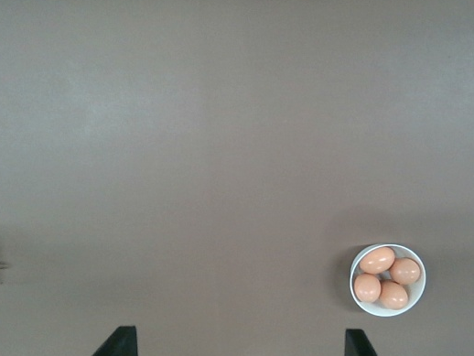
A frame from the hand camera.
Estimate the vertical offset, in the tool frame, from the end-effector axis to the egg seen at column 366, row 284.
It's 4.1 inches down in the gripper's frame.
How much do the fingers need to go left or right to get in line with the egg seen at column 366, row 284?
Should be 6.6 inches right.
